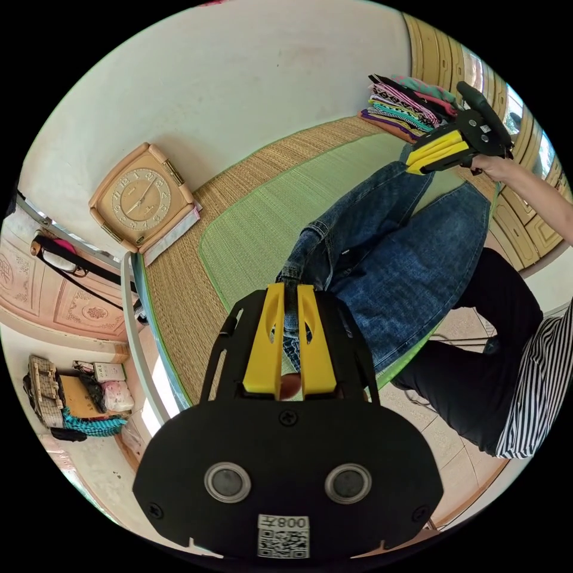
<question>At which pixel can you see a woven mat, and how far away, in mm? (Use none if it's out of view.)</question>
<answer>256,227, 527 mm</answer>
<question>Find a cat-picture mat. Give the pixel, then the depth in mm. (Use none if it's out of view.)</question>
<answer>none</answer>
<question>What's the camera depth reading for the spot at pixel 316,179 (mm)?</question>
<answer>546 mm</answer>
